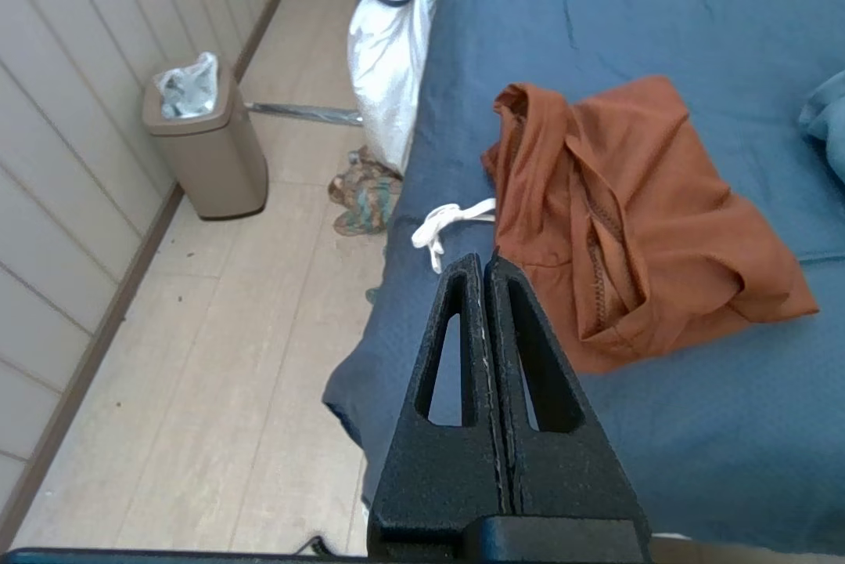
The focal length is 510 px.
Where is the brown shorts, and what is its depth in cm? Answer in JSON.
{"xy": [639, 227], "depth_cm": 40.4}
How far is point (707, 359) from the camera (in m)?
0.43
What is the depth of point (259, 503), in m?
0.93
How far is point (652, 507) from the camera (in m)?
0.47
